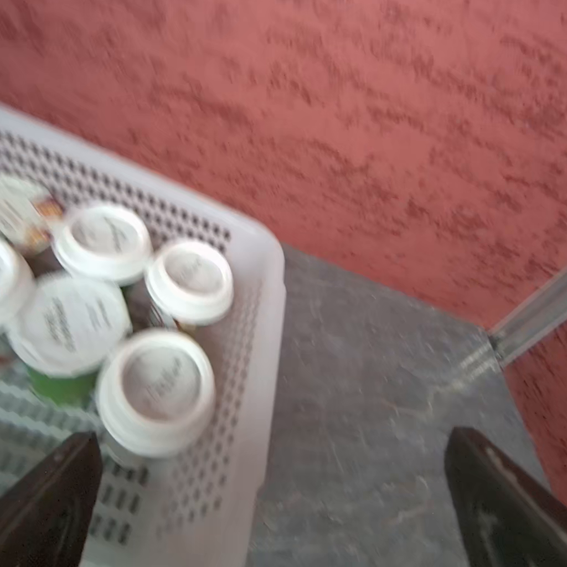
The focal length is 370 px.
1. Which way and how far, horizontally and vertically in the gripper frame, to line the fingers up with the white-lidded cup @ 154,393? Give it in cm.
7.2 centimeters left, 9.6 centimeters down
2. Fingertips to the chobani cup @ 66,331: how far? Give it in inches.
approximately 8.0 inches
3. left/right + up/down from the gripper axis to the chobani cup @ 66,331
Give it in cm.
13.6 centimeters left, 7.4 centimeters down
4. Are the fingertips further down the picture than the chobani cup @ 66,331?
yes
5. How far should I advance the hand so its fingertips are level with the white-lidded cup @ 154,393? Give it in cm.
approximately 10.6 centimeters
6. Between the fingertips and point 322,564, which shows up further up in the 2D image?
the fingertips
